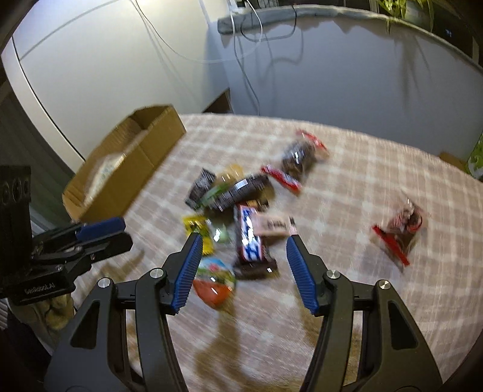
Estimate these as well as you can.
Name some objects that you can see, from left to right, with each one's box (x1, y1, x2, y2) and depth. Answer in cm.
- cardboard box: [62, 106, 186, 222], 27.3 cm
- yellow candy packet: [182, 215, 214, 255], 19.9 cm
- dark brown candy bar: [185, 168, 216, 210], 23.0 cm
- dark brown candy bar: [208, 173, 268, 212], 19.1 cm
- dark brown candy bar: [233, 259, 278, 280], 15.3 cm
- clear red candy bag: [261, 130, 328, 194], 20.6 cm

